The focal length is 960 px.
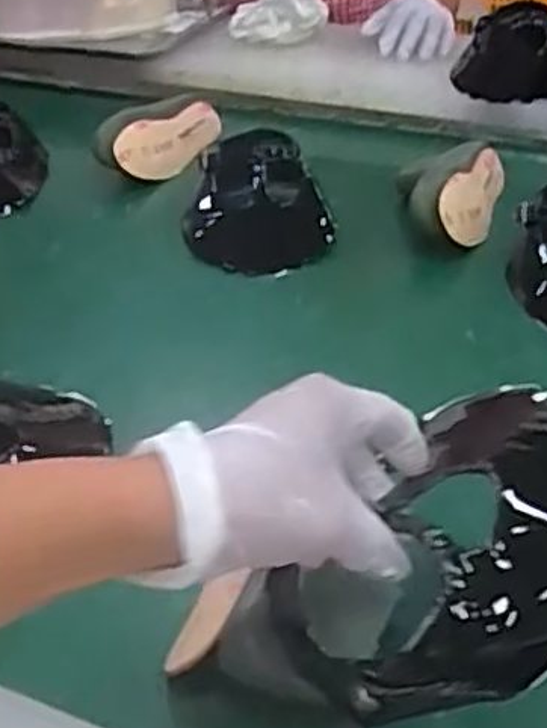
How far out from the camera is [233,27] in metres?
1.220

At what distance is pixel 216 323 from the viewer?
823mm

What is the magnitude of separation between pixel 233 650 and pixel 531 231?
1.604 feet

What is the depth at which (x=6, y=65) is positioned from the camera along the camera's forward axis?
1300 millimetres

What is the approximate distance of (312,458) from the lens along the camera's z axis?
0.345m

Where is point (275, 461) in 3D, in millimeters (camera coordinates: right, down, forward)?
(1, 33, 332)

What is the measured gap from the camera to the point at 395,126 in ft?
3.681

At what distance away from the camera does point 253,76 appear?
3.993 feet

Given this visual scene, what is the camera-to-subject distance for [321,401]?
1.197 ft

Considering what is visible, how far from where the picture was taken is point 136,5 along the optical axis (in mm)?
1306

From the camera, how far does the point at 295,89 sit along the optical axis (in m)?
1.164

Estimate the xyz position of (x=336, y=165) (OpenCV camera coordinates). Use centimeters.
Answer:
(7.6, -24.6, 117.1)

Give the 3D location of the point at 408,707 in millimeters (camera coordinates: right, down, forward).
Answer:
(53, 134, 387)
